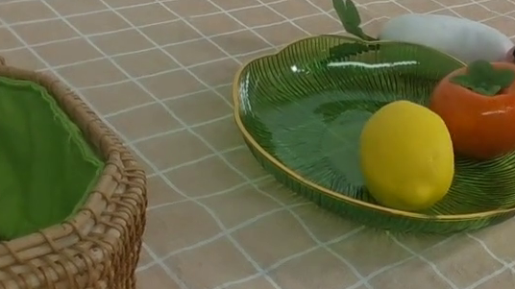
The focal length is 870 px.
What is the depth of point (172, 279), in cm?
48.0
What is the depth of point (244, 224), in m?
0.54
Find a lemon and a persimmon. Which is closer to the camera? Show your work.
Lemon: at (404, 138), depth ~ 56.2 cm
Persimmon: at (484, 102), depth ~ 62.0 cm
Comparison: 56.2 < 62.0
Closer: lemon
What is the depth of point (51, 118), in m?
0.41
